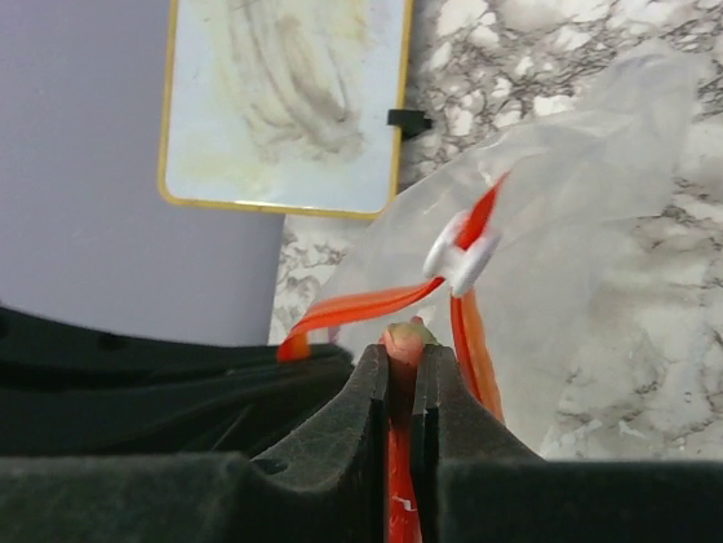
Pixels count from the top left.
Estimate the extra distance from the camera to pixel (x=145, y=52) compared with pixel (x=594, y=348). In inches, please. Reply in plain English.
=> Looks like 11.7 inches.
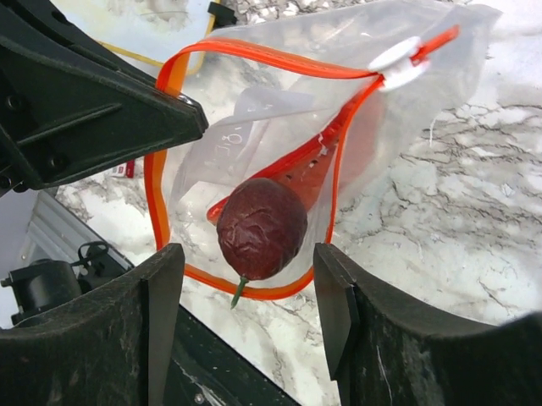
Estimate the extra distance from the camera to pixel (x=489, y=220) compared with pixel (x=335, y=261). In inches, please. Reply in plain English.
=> Looks like 7.4 inches.
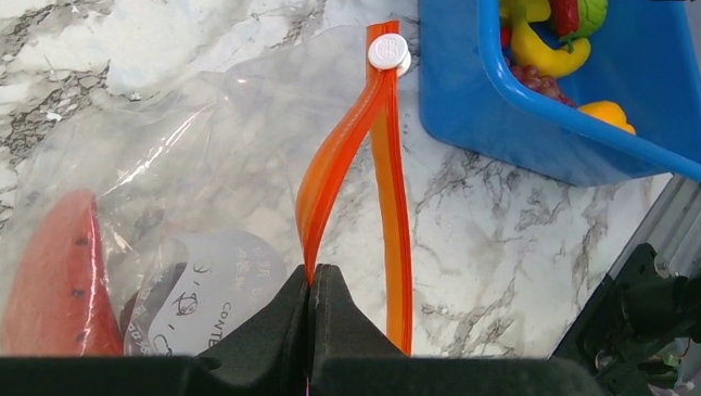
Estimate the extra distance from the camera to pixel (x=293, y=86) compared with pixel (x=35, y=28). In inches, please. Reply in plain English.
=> Looks like 3.5 inches.
